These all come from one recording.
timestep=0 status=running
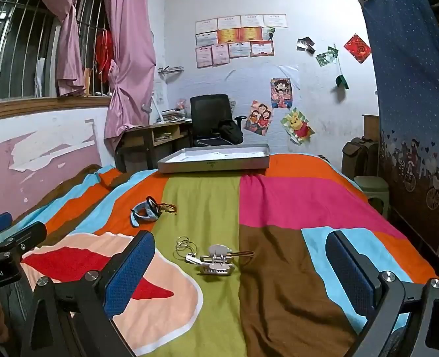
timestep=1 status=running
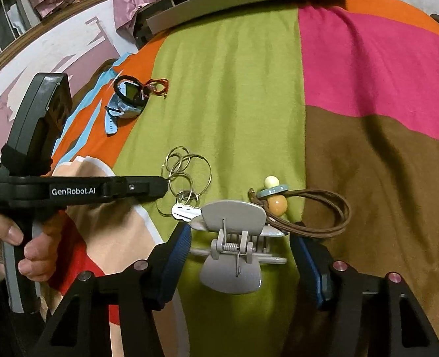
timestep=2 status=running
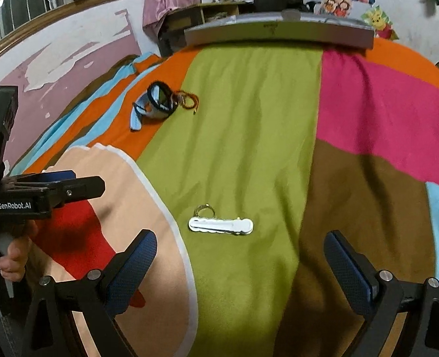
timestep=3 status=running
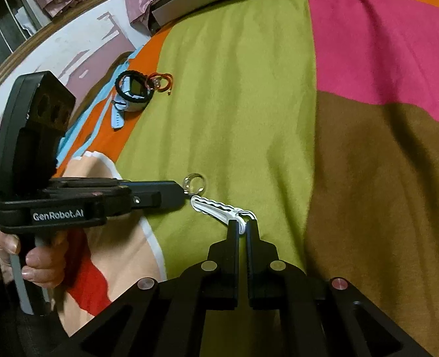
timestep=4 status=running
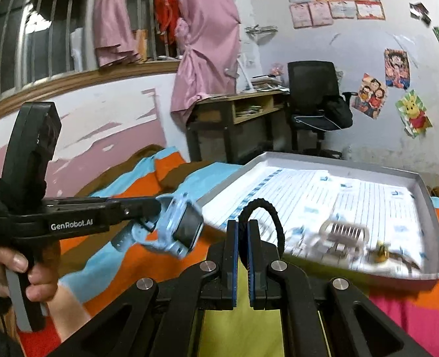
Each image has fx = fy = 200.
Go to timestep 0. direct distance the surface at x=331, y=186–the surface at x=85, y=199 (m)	1.066
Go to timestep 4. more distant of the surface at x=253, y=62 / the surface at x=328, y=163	surface at x=253, y=62
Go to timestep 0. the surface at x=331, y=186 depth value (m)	0.488
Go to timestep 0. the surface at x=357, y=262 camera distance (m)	0.068
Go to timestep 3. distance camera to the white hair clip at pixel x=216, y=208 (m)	0.133
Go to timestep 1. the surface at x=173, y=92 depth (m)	0.225
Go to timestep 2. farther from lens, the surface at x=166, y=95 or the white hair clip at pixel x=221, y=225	surface at x=166, y=95
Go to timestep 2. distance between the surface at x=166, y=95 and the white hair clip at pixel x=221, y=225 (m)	0.216
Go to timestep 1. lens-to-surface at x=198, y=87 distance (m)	0.211
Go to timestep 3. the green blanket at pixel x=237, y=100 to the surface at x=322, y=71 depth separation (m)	0.034
